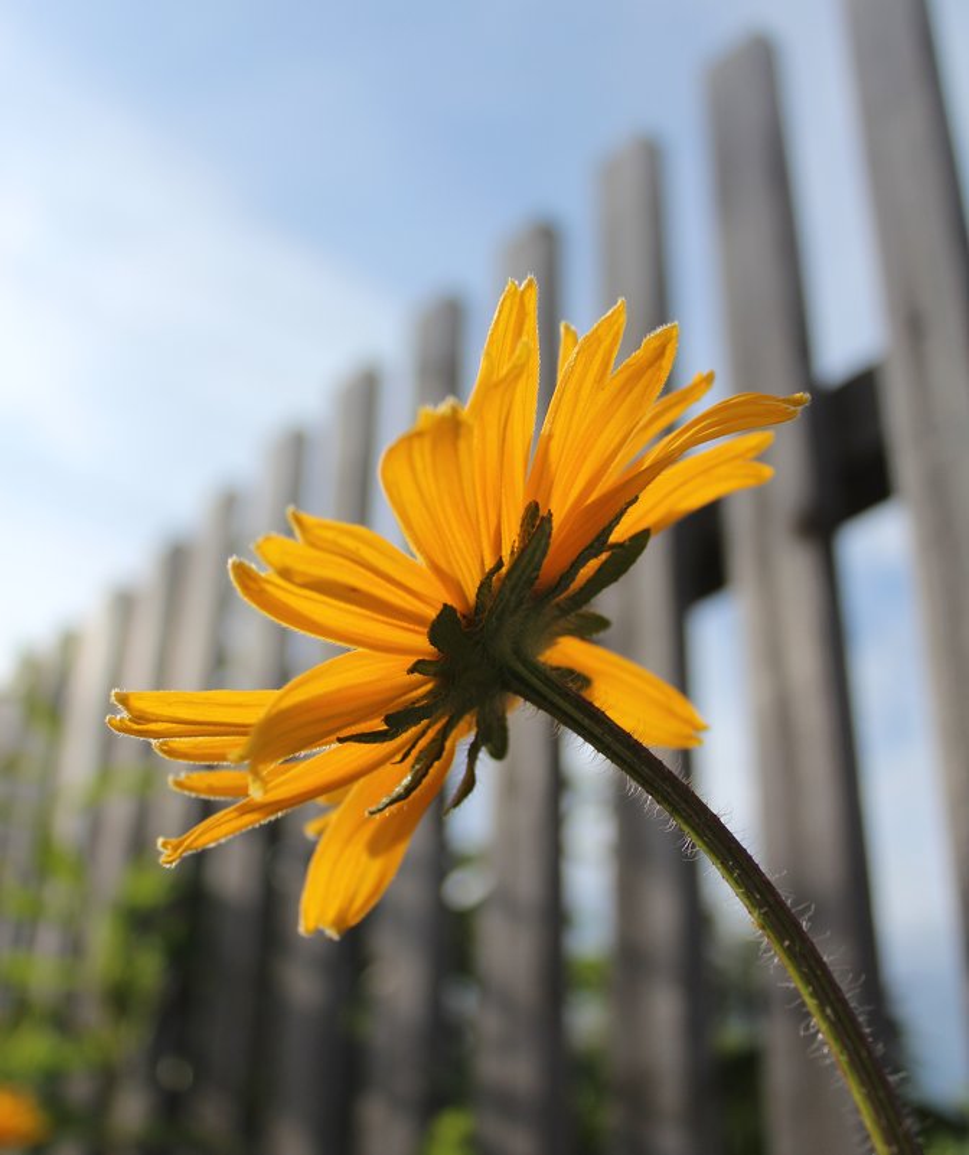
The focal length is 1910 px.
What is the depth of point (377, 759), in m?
0.228
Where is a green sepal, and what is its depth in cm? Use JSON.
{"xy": [524, 567], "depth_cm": 22.3}
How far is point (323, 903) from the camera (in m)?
0.237
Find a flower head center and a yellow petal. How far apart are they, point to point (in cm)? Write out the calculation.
Flower head center: pixel (502, 646), depth ≈ 22.3 cm
Yellow petal: pixel (505, 418), depth ≈ 21.8 cm
Gap in the image plane ≈ 2.6 cm
Depth gap = 22.3 − 21.8 = 0.5 cm
Distance = √(gap in the image plane² + depth gap²) = √(2.6² + 0.5²) = 2.6 cm
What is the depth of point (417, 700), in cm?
22.6
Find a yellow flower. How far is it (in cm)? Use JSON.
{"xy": [460, 602], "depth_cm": 22.7}
